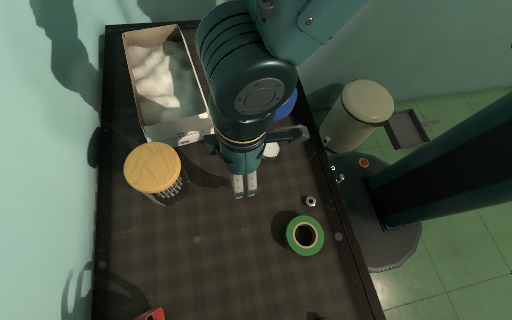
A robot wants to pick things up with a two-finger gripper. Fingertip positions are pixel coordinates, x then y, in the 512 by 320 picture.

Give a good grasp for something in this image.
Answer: [[131, 192], [183, 155]]

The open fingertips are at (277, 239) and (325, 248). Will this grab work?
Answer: Yes

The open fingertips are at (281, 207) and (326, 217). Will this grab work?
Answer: No

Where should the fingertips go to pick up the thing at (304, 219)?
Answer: [[293, 212], [313, 262]]

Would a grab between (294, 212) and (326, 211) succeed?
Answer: No

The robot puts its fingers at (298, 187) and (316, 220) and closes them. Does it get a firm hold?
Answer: No

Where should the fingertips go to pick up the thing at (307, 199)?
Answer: [[302, 193], [317, 211]]

